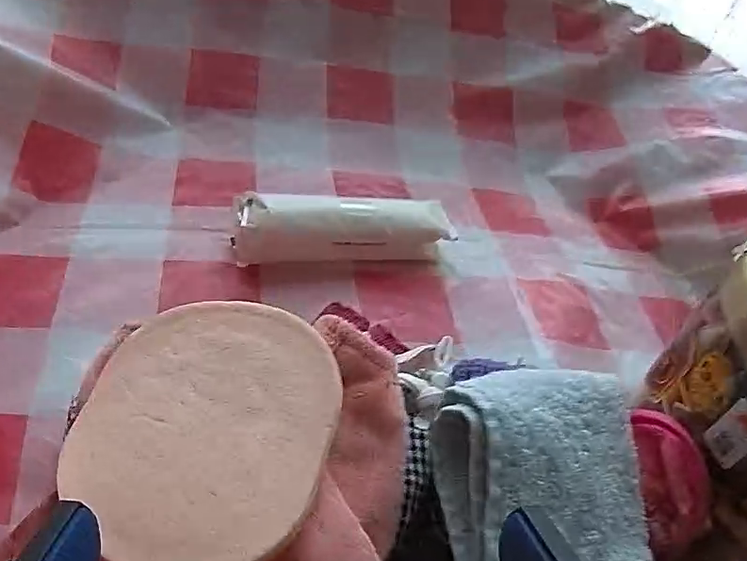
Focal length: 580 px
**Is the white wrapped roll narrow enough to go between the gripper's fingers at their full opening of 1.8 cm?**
No

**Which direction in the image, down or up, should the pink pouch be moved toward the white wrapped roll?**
Up

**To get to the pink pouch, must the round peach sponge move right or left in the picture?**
Right

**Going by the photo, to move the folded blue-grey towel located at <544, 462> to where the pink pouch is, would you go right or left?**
Right

